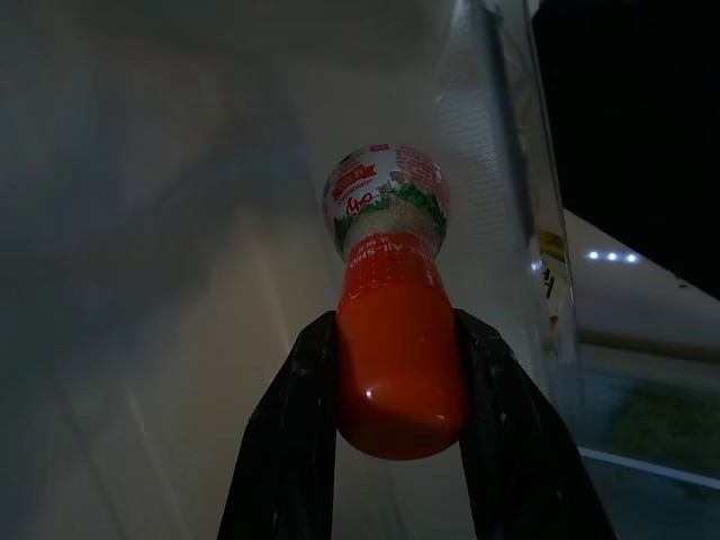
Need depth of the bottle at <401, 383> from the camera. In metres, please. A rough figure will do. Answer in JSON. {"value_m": 0.08}
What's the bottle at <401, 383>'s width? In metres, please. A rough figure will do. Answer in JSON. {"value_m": 0.02}
